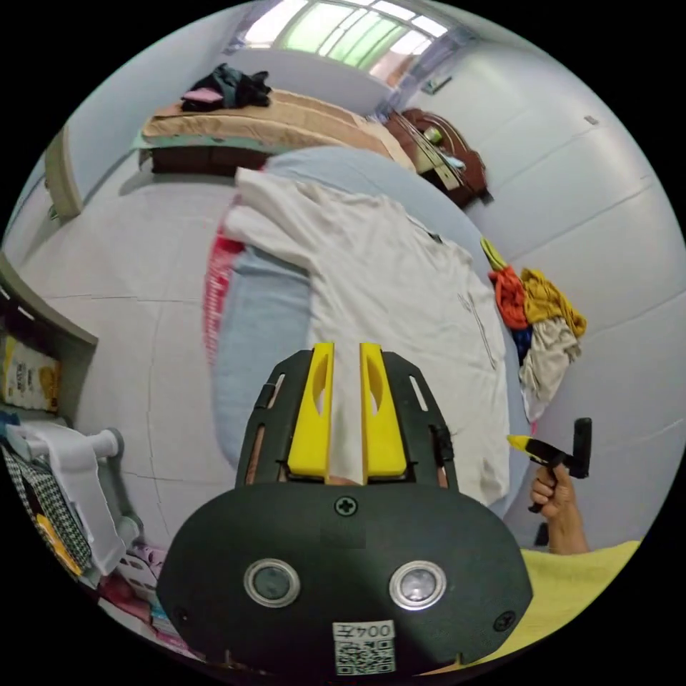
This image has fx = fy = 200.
What's the depth to the point at (518, 360)?
34.4 inches
Distance of the point at (314, 251) from the lens?
15.3 inches
Given the point at (288, 267) and the point at (500, 278), return the one farther from the camera.
the point at (500, 278)
Quick one: depth of the point at (204, 351)?
10.0 inches
Say how far the point at (518, 360) is from the point at (288, 267).
47.3 inches
